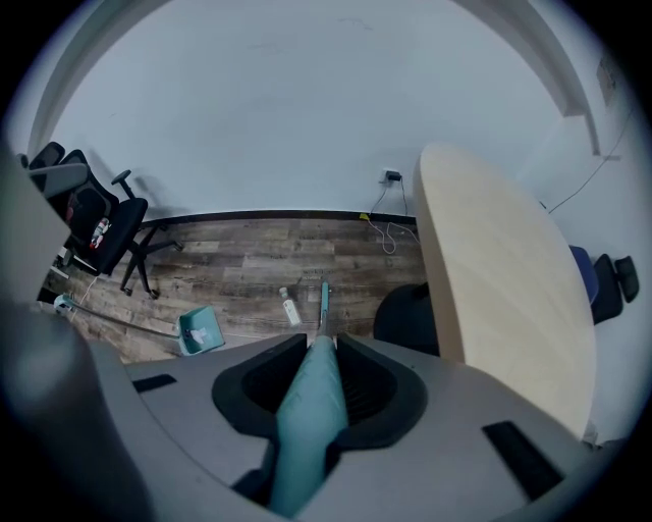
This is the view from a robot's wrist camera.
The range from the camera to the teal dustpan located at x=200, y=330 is 677 millimeters.
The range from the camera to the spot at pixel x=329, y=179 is 817 millimeters.
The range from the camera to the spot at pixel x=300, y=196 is 918 millimeters.
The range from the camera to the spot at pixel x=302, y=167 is 743 millimeters.
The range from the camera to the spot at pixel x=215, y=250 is 919 millimeters.
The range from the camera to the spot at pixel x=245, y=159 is 665 millimeters.
